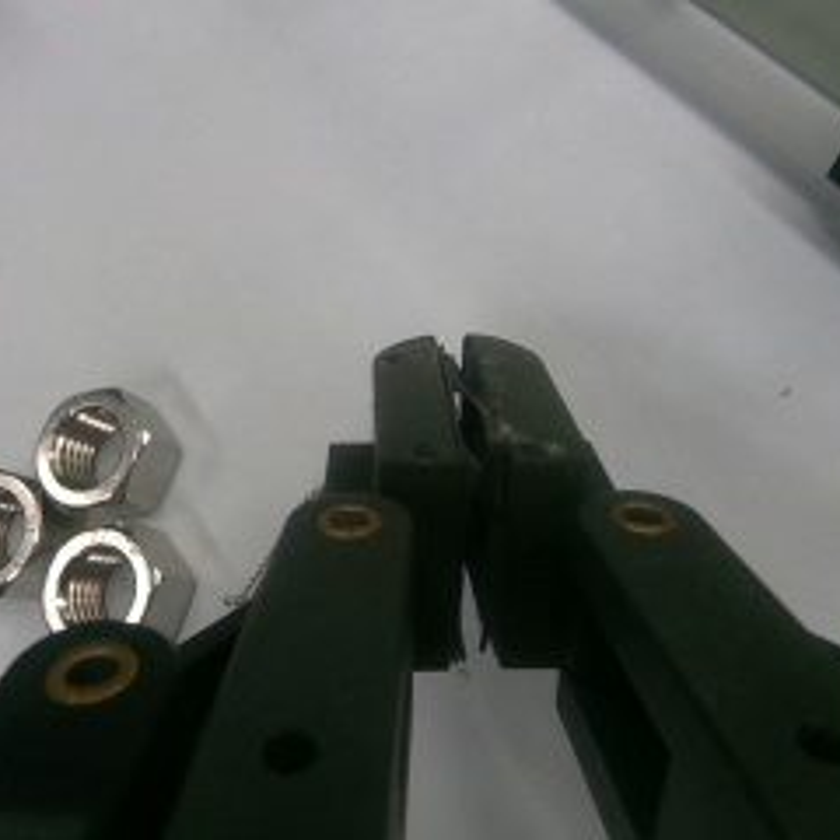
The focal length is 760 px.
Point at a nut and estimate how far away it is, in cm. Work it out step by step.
Position in the image: (110, 446)
Endpoints: (47, 430), (169, 482)
Span in the image = sqrt((169 - 47)^2 + (482 - 430)^2) = 133 px
Real span ≈ 2.2 cm
Distance = focal length * real span / span in the image = 760 * 2.2 / 133 = 12.6 cm
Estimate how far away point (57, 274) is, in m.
0.154
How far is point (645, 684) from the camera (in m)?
0.060
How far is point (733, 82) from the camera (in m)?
0.126
